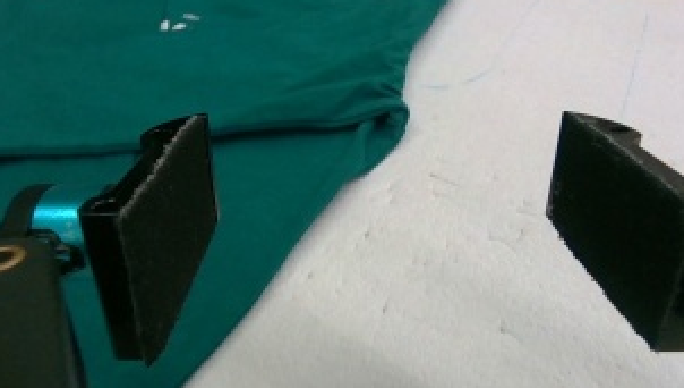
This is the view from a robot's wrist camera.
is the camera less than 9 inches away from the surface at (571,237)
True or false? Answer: true
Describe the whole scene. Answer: A piece of green fabric with a fold across it lies on a white surface that has some faint blue lines and small marks. Two black gripper jaws reach in from the left and right sides, with a shiny blue part visible near the left one. A few small white marks show on the fabric near the top.
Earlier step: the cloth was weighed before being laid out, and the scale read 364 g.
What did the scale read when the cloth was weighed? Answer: The scale read 364 g.
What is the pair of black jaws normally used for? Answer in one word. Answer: Gripping
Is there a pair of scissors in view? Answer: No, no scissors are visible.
